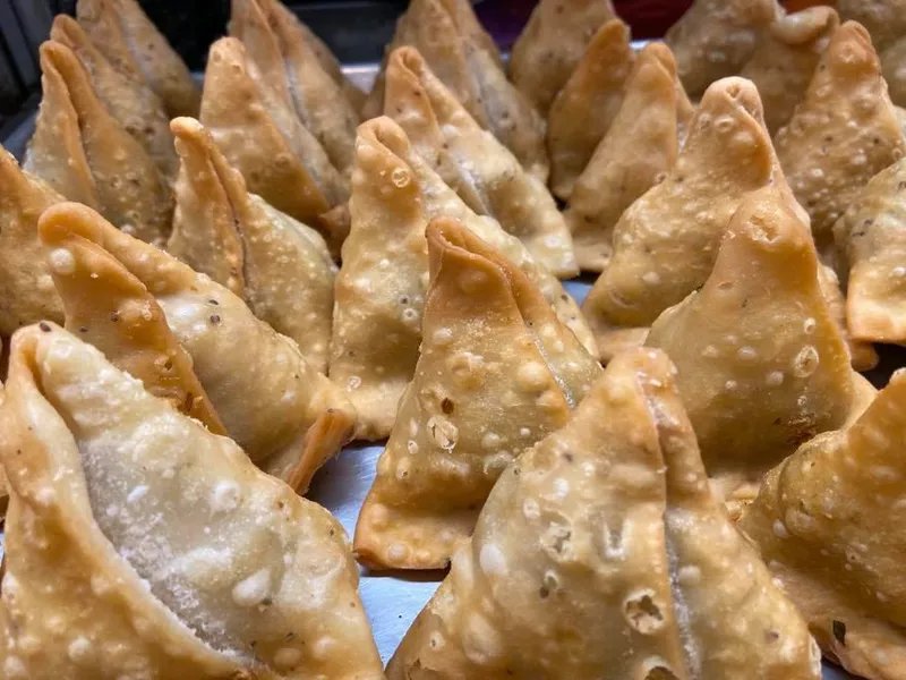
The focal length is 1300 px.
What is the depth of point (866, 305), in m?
0.39
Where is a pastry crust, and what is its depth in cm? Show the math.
Location: (467, 401)
Opposite edges: (406, 568), (518, 269)
Size in the image = √((518 - 406)² + (568 - 269)²) = 319 px
Physical size ≈ 7.8 cm
Depth = focal length · physical size / size in the image = 1300 · 7.8 / 319 = 31.8 cm
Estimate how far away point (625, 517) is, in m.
0.26
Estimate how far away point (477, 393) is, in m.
0.31
